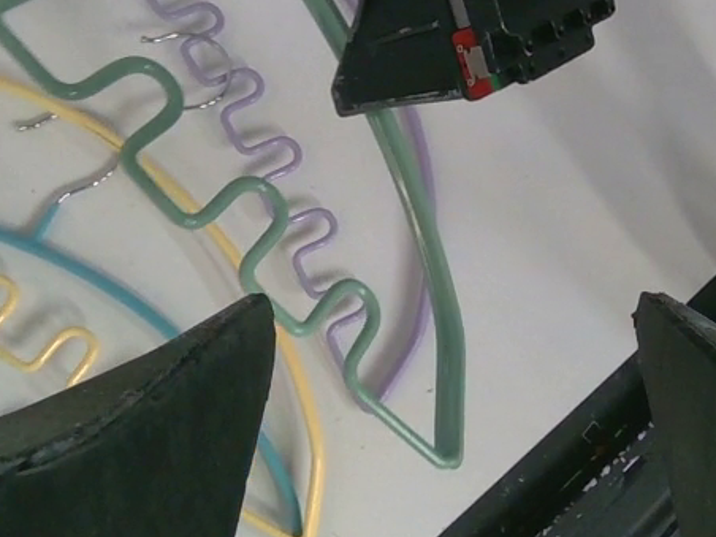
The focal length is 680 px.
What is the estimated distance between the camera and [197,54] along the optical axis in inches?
16.60

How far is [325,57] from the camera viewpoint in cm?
43.3

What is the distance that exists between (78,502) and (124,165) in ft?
1.152

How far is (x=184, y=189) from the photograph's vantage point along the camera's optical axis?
0.409m

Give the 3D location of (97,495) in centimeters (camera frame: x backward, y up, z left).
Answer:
(-8.4, -2.6, 2.9)

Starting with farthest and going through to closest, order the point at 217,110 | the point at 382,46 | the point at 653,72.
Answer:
the point at 653,72
the point at 217,110
the point at 382,46

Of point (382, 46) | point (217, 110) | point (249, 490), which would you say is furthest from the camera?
point (217, 110)

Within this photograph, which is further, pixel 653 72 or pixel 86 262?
pixel 653 72

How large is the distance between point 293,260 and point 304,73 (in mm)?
120

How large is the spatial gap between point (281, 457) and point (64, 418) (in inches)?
12.51

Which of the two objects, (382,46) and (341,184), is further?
(341,184)

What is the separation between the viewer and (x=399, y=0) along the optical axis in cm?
22.3

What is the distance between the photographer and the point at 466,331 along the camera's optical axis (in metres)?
0.423

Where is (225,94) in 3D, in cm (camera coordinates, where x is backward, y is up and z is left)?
(-42.1, 10.6, 7.8)

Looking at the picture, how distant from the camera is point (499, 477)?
41.7 cm

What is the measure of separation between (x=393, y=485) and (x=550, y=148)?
23.9 centimetres

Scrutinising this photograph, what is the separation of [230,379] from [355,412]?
0.289 meters

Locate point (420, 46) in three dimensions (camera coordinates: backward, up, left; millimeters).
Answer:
(-225, 75, -21)

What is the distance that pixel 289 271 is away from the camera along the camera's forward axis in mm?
412

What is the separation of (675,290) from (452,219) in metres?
0.169

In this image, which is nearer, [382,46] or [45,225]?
[382,46]

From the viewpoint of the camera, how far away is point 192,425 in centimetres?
11.1

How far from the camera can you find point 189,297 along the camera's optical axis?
0.401 meters
